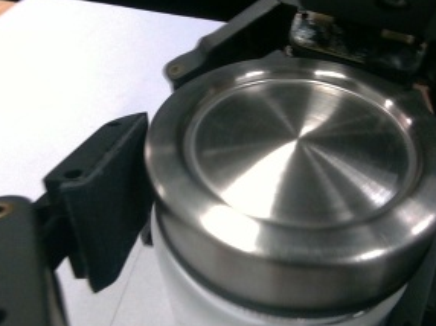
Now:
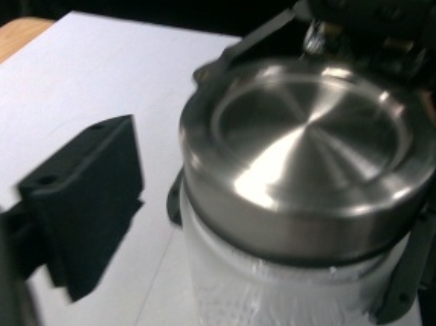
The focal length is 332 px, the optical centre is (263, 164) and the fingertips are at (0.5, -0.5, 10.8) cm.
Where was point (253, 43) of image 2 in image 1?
[233, 32]
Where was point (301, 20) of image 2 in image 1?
[287, 6]
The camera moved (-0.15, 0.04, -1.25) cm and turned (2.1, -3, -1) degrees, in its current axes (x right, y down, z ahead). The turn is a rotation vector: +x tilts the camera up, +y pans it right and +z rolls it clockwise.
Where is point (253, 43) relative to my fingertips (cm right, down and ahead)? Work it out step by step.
In image 1: (233, 32)
Lens distortion: small
Without the rotation = (233, 32) rotated by (-2.1, 3, 1) degrees = (253, 46)
Shift in y = 46 - 43 = 3 px, too small to triangulate
Depth ~ 14.5 cm
Right of the camera = (x - centre x) * depth / focal length = (253 - 263) * 14.5 / 332 = -0.4 cm
Down from the camera = (y - centre y) * depth / focal length = (43 - 164) * 14.5 / 332 = -5.3 cm
From the fingertips = (right, down, depth) - fingertips = (-0.4, -5.3, 14.5) - (0.5, -0.5, 10.8) = (-0.9, -4.8, 3.7) cm
Between the fingers? no
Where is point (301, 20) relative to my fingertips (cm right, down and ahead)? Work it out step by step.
In image 1: (287, 6)
Lens distortion: small
Without the rotation = (287, 6) rotated by (-2.1, 3, 1) degrees = (307, 20)
Shift in x = 307 - 301 = 6 px, too small to triangulate
Depth ~ 14.3 cm
Right of the camera = (x - centre x) * depth / focal length = (301 - 263) * 14.3 / 332 = 1.6 cm
Down from the camera = (y - centre y) * depth / focal length = (20 - 164) * 14.3 / 332 = -6.2 cm
From the fingertips = (right, down, depth) - fingertips = (1.6, -6.2, 14.3) - (0.5, -0.5, 10.8) = (1.1, -5.7, 3.5) cm
Between the fingers? no
